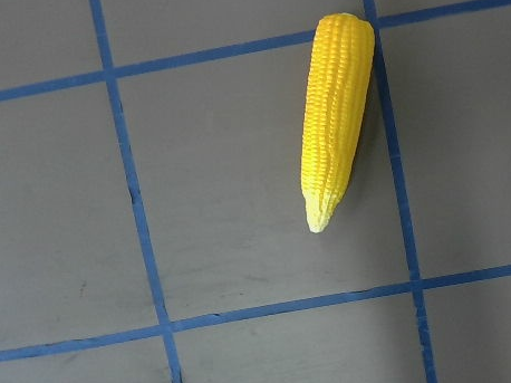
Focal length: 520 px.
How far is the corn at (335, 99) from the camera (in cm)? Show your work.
Actual span ~ 18.1 cm
Edge pixels: (317, 231), (347, 13)
Apparent span = sqrt((347 - 317)**2 + (231 - 13)**2) = 220 px
Distance = focal length * actual span / apparent span = 520 * 18.1 / 220 = 42.8 cm
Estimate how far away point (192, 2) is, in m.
0.46
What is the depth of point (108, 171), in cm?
47.3
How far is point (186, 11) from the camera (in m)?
0.46
